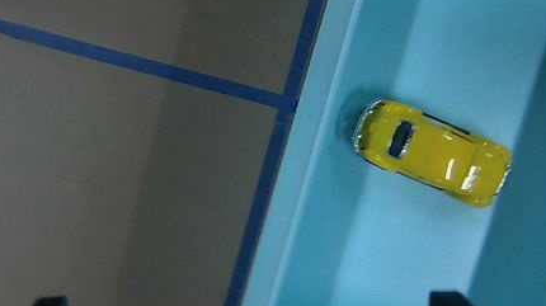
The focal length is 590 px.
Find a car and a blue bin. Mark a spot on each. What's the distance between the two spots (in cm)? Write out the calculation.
Car: at (396, 137), depth: about 38.4 cm
Blue bin: at (465, 14), depth: about 40.5 cm
Gap across the image: about 9.9 cm
Depth gap = 40.5 - 38.4 = 2.1 cm
Distance = sqrt(gap across the image^2 + depth gap^2) = sqrt(9.9^2 + 2.1^2) = 10.1 cm
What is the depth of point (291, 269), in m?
0.427
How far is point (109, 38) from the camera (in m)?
0.404
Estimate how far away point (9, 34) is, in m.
0.402
